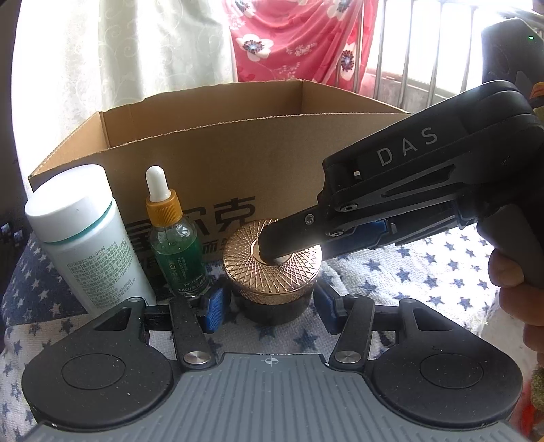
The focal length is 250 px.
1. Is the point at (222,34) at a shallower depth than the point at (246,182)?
No
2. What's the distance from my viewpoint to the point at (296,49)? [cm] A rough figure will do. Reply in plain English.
Maybe 108cm.
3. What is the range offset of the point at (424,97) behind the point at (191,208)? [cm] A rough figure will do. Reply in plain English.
It's 67cm deeper.
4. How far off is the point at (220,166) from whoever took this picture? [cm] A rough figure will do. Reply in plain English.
Approximately 13cm.
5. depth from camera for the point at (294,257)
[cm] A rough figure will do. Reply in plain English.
Somewhere near 12cm.
